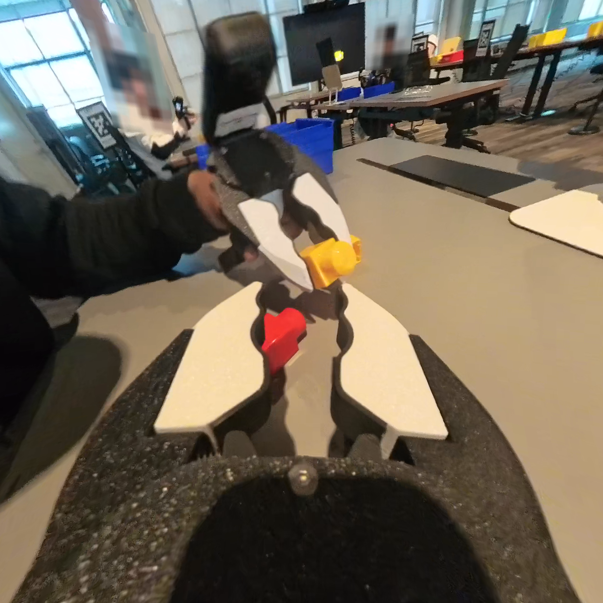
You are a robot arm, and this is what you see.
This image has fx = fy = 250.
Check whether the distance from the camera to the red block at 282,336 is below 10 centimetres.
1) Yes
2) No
2) No
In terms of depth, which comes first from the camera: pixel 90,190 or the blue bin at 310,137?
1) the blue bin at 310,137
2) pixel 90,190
1) the blue bin at 310,137
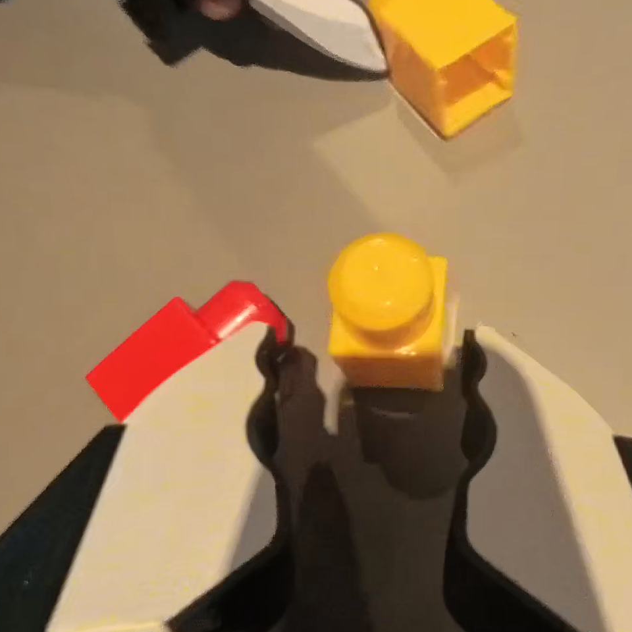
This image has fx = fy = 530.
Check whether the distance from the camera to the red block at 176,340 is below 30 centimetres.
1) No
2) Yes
2) Yes
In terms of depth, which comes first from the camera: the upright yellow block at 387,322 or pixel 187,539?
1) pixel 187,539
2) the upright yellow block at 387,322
1) pixel 187,539
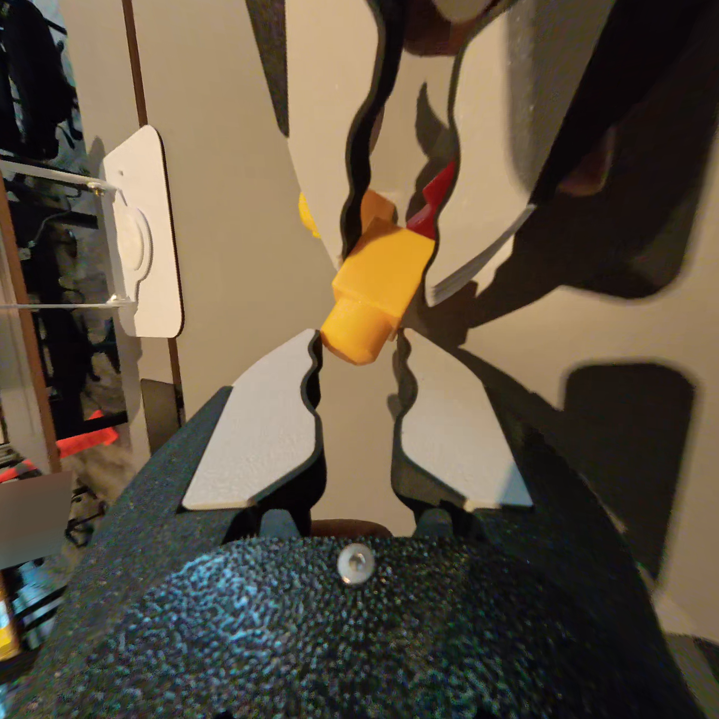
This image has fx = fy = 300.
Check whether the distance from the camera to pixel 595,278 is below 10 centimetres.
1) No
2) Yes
1) No
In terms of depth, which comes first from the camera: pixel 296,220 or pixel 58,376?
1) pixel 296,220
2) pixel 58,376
1) pixel 296,220
